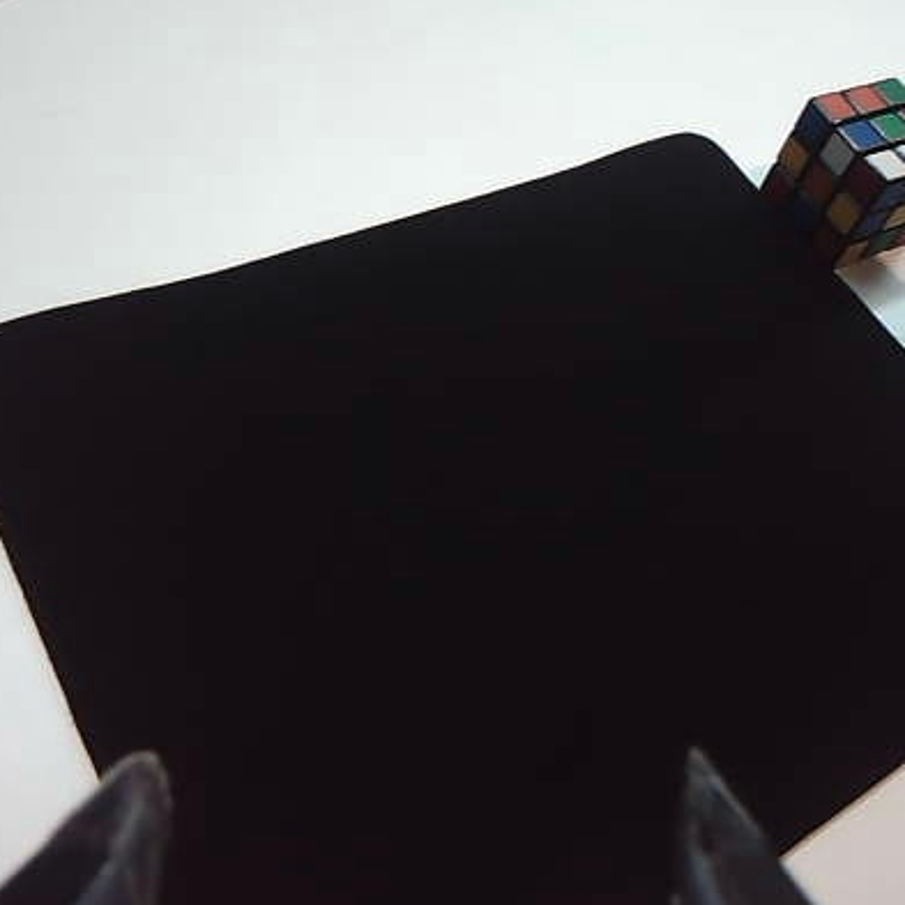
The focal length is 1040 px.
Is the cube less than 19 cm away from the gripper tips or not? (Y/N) N.
